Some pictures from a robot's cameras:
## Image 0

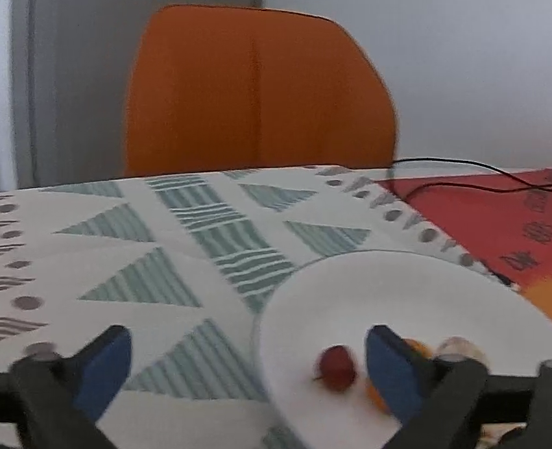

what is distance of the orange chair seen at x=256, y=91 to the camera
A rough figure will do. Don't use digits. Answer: Seventy-eight centimetres
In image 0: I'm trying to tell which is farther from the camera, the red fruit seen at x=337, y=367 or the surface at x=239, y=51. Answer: The surface at x=239, y=51
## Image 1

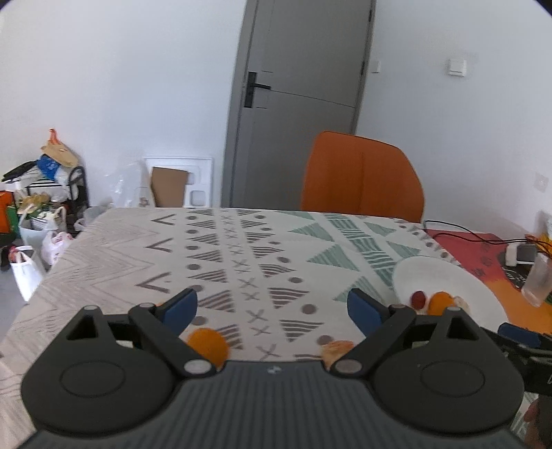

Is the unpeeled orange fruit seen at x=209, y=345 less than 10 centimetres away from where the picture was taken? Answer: No
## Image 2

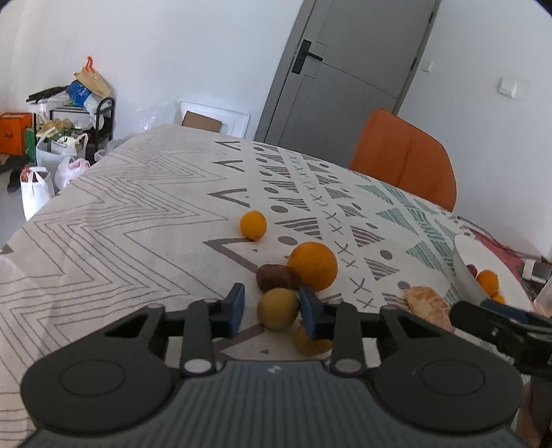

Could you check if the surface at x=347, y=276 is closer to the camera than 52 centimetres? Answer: Yes
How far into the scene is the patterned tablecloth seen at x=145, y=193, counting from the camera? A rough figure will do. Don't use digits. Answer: Twenty-two centimetres
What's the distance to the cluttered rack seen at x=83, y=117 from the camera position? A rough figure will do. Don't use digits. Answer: One hundred sixteen centimetres
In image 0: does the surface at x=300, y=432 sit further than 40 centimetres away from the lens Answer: No
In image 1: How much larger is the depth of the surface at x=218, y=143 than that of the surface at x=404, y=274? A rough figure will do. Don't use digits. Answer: One hundred twenty-three centimetres
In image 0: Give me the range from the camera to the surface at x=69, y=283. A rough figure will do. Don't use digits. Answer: Thirty-one centimetres
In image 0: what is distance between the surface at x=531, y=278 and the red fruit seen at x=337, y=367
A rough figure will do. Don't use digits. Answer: Twenty-eight centimetres
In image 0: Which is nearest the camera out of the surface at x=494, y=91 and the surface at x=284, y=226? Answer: The surface at x=284, y=226
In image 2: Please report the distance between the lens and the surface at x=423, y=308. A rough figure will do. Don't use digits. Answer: Twenty-one centimetres
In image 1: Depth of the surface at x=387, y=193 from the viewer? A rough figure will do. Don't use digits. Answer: Eighty-three centimetres
